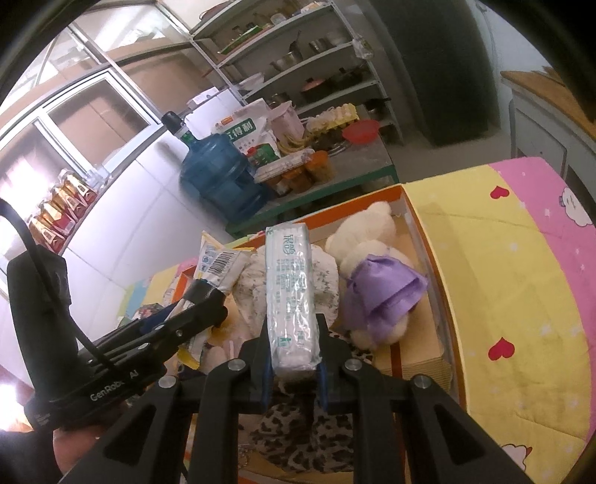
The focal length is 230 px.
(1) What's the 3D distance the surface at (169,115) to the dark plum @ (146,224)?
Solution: not found
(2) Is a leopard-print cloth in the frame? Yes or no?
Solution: yes
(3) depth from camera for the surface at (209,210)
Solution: 1014 millimeters
